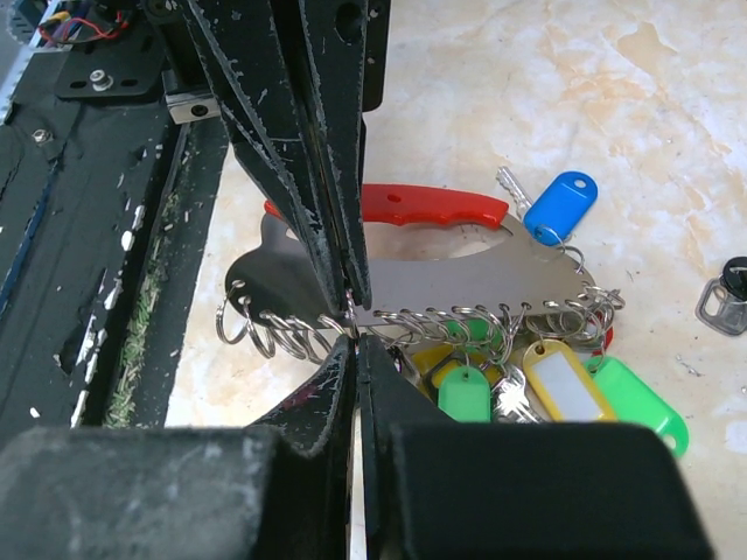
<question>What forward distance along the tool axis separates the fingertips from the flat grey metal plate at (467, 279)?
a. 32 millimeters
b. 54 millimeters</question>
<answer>a. 32 millimeters</answer>
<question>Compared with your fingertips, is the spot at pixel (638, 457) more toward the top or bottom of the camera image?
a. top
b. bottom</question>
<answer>b. bottom</answer>
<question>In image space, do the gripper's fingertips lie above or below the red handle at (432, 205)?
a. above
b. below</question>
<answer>b. below</answer>
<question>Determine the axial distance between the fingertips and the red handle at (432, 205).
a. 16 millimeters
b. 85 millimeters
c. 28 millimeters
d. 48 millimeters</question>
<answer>b. 85 millimeters</answer>
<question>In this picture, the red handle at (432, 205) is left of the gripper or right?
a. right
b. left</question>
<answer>a. right</answer>
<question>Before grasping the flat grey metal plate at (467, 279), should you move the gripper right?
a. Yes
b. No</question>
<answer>a. Yes</answer>
